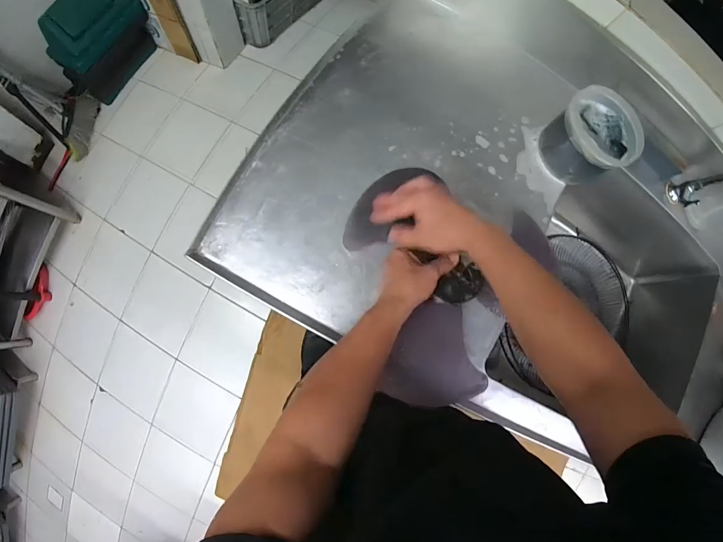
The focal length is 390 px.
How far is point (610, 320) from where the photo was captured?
93.7cm

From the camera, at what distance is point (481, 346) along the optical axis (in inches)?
22.74

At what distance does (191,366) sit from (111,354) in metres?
0.338

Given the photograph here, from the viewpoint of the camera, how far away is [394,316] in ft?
1.555

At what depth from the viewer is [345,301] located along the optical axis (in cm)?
57.3

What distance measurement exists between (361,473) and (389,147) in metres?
1.961

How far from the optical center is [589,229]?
96.8cm

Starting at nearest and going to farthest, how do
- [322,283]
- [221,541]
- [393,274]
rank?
[221,541] → [393,274] → [322,283]

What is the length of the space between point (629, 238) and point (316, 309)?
2.867 feet

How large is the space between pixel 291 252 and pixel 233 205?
121 mm

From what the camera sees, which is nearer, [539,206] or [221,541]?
[221,541]

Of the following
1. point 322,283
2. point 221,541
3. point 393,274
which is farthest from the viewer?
point 322,283

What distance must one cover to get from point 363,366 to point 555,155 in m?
0.518

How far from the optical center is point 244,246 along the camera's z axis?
56.9cm

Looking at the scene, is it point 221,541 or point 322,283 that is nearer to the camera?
point 221,541

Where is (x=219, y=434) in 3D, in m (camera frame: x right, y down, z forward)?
(-0.526, 0.568, 1.240)

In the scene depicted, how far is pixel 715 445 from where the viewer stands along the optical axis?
0.536 meters

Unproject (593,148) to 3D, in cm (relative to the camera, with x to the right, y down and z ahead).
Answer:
(35.5, -20.2, 50.9)

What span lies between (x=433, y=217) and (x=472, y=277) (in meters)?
0.143

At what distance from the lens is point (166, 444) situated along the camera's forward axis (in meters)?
1.211

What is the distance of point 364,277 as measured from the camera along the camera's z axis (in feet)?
1.908

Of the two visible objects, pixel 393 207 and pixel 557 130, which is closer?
pixel 393 207

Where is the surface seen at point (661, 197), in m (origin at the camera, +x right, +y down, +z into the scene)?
(0.648, -0.181, 0.658)
